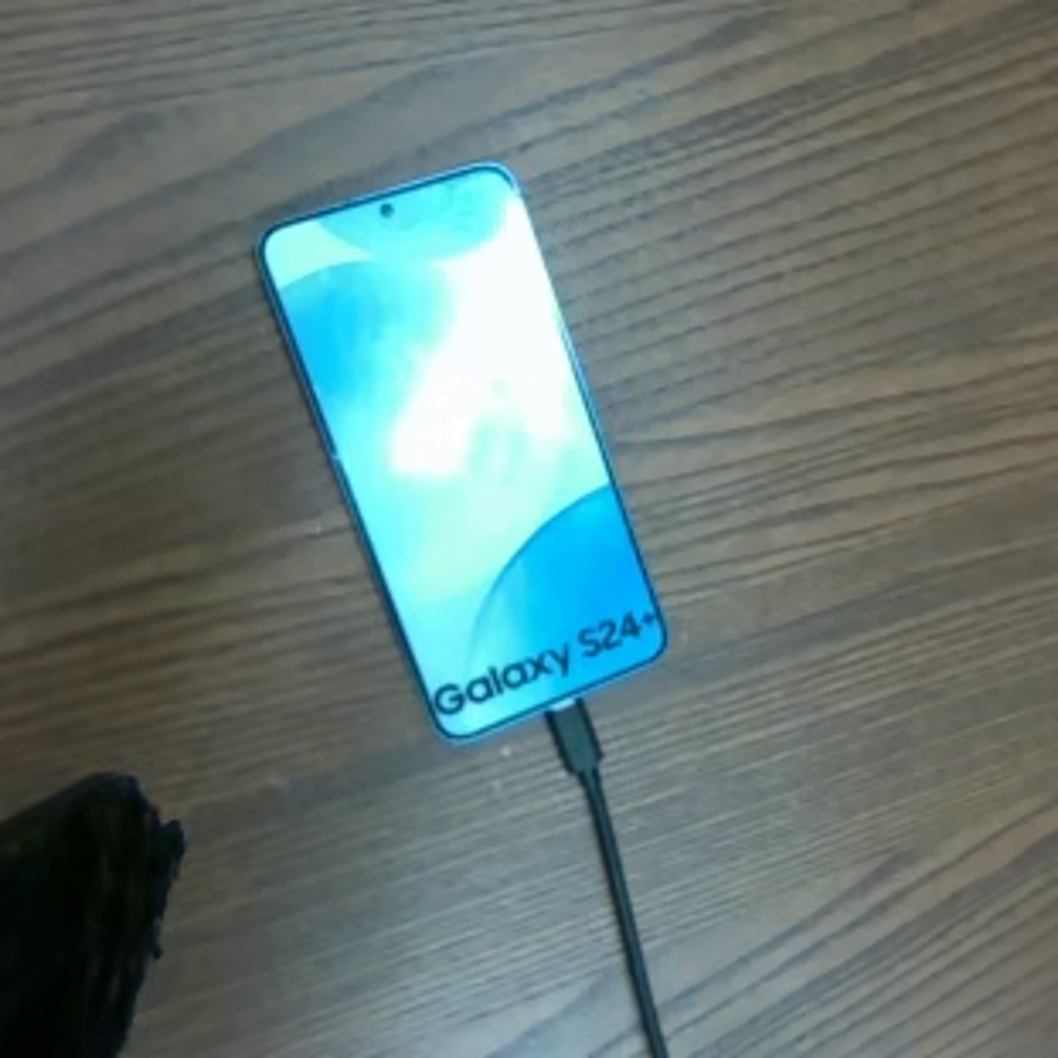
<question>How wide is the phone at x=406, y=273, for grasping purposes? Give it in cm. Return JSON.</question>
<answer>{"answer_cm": 7.4}</answer>
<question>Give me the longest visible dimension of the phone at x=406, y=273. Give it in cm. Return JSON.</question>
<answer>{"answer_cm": 15.6}</answer>
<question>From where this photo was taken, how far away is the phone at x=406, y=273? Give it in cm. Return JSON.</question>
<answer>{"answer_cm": 31.3}</answer>
